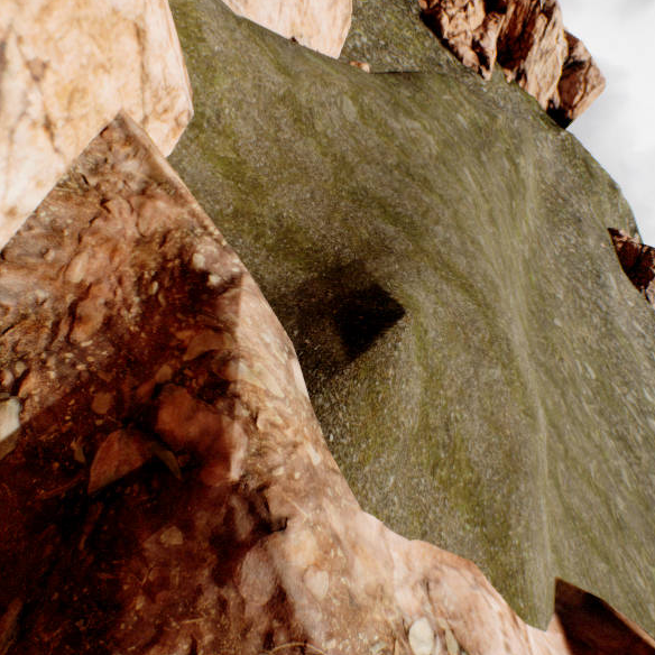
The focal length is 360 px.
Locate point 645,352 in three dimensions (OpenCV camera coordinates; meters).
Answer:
(27.68, 2.15, 31.05)

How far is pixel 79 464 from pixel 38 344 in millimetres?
1579

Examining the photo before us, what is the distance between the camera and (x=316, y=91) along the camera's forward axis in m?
11.5

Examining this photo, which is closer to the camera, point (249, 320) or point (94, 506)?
point (94, 506)

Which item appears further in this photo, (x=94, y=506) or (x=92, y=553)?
(x=94, y=506)

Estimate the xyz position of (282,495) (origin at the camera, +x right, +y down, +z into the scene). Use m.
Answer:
(-0.49, 1.81, 3.96)

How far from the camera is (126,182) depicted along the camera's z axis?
5584 mm

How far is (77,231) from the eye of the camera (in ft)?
16.8

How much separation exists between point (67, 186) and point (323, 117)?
8.56 meters

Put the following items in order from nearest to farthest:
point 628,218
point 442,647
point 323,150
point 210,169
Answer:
1. point 442,647
2. point 210,169
3. point 323,150
4. point 628,218

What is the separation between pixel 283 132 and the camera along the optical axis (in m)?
10.0

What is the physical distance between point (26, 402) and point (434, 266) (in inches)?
345

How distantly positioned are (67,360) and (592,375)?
26.1m

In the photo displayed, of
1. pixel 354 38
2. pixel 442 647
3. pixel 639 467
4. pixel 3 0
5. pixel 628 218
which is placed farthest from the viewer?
pixel 628 218

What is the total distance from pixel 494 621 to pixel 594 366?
22.4m

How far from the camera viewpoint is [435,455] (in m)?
7.20

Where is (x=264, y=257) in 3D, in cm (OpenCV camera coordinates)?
(-136, -152, 771)

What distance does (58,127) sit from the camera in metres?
4.73

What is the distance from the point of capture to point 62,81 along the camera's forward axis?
4.49 meters

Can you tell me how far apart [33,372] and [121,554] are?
246 cm

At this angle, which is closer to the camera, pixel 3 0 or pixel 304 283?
pixel 3 0

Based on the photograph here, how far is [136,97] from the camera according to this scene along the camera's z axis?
5981 millimetres

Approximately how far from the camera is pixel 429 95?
19.4m
